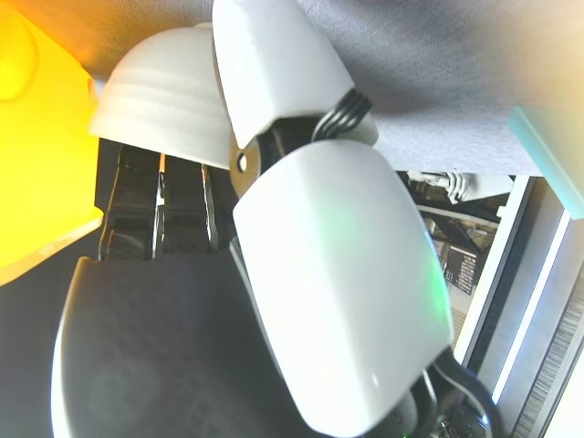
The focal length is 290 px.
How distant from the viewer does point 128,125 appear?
9.7 centimetres

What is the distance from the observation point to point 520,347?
400 mm

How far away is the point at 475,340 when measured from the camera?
0.461m

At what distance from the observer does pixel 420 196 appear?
1970 millimetres

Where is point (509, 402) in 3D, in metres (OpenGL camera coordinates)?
(0.309, -0.240, -0.396)

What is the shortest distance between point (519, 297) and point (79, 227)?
0.543 metres

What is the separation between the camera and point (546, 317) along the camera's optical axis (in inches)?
14.89

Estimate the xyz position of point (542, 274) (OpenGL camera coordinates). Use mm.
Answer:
(347, -54, -390)

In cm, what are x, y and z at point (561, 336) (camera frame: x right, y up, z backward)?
(34.9, -13.1, -35.9)

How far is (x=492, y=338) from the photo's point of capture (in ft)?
1.438

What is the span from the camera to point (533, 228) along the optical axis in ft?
1.356

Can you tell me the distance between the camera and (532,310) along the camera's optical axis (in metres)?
0.395

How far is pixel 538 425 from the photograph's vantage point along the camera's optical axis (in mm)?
360

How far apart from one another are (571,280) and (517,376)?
0.501ft
